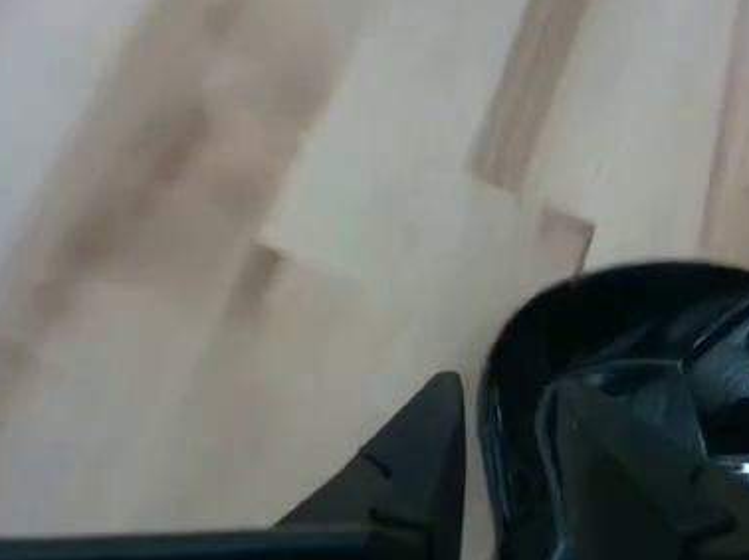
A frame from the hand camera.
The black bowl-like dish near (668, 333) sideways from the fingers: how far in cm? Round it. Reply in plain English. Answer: Roughly 4 centimeters to the right for the black bowl-like dish.
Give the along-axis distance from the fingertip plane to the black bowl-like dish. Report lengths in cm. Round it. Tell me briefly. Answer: 4 centimeters more.
